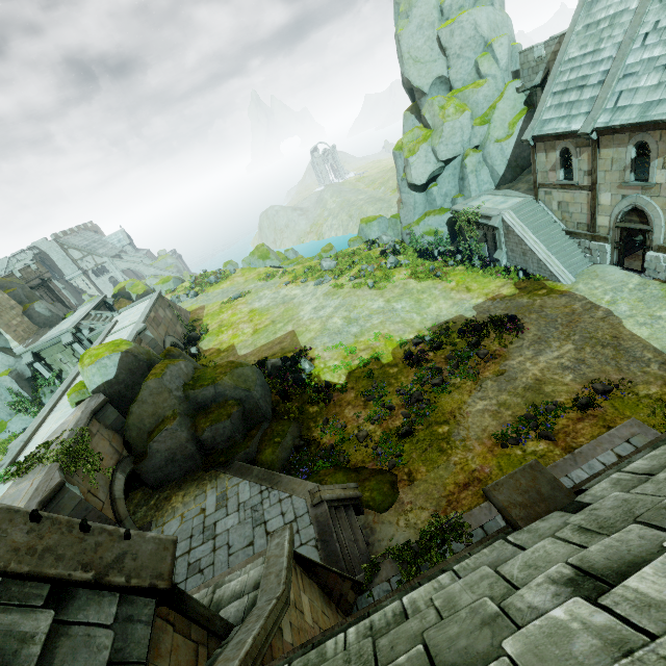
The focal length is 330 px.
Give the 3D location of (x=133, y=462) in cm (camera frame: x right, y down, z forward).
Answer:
(-1005, 654, 1680)

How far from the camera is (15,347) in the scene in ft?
89.8

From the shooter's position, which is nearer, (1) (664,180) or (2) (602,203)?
(1) (664,180)

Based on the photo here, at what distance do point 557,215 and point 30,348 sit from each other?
4042cm

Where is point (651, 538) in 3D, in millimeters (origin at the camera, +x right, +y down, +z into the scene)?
(2524, 1626, 2635)

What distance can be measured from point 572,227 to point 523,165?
25.4ft

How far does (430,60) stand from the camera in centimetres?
2625

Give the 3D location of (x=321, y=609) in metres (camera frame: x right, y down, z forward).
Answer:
(-0.28, 6.56, 7.91)

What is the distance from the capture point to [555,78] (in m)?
18.7

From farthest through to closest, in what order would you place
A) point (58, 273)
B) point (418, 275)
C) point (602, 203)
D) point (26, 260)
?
point (58, 273)
point (26, 260)
point (418, 275)
point (602, 203)

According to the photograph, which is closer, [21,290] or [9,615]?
[9,615]

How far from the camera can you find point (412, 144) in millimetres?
27391

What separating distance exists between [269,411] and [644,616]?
17859 mm

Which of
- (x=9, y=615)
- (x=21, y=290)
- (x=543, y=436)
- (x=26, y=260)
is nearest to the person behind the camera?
(x=9, y=615)

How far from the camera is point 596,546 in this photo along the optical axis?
113 inches

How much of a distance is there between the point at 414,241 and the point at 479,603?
3039 cm

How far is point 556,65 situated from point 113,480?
31464mm

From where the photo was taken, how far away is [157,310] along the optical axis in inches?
1166

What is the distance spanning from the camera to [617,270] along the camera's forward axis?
18781 millimetres

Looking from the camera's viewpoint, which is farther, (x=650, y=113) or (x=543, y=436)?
(x=650, y=113)

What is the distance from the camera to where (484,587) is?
10.4 ft

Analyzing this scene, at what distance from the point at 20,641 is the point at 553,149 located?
26439 mm

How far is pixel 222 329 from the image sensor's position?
3130cm
